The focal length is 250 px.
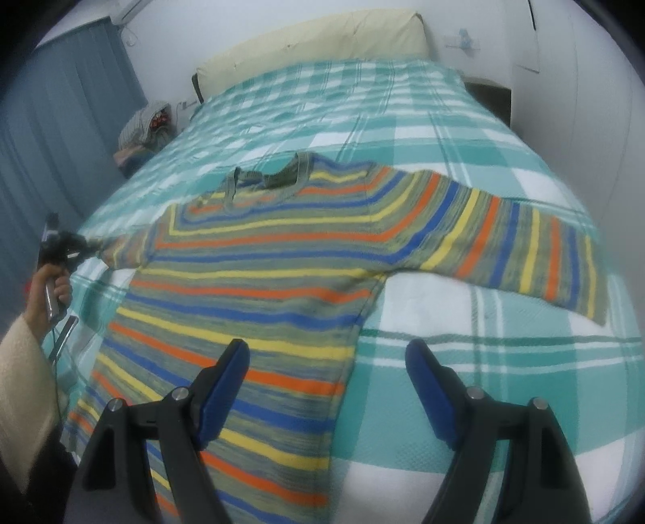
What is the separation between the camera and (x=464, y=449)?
4.7 centimetres

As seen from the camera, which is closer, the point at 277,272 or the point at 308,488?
the point at 308,488

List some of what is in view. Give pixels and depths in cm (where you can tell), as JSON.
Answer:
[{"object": "small striped sweater", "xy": [258, 273], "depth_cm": 25.5}, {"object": "cream headboard cushion", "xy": [315, 40]}]

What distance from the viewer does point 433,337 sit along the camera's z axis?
0.168 meters

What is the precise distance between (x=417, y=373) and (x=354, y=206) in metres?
0.226

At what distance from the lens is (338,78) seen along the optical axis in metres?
0.978

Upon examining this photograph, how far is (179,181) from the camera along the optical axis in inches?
22.44

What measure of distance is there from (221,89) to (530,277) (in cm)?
202.3

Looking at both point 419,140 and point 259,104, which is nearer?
point 419,140

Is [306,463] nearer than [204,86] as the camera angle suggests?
Yes

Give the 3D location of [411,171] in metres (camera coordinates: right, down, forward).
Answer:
(0.115, -0.140, 0.297)

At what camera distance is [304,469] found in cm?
12.5

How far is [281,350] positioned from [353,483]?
11.3 centimetres

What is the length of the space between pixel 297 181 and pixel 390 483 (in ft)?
1.172

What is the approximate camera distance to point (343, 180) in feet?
1.051

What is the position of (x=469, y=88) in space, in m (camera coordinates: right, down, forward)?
(0.780, -1.022, 0.880)

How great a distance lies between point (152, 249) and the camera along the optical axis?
370mm

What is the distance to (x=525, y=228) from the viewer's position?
0.630 ft
